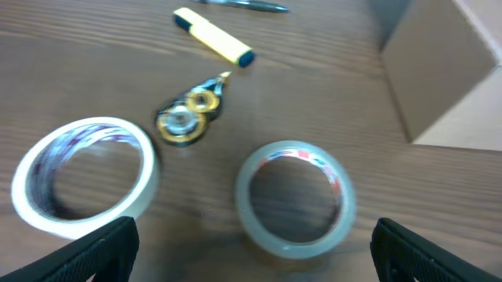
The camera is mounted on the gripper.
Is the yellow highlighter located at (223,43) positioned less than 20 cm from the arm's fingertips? No.
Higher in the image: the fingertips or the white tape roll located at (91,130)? The white tape roll located at (91,130).
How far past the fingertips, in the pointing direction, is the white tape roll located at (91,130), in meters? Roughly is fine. 0.12 m.
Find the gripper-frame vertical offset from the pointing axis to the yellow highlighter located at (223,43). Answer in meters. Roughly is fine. 0.05 m up.
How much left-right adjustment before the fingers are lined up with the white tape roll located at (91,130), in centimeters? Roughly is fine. 13 cm left.
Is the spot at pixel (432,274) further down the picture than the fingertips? Yes.
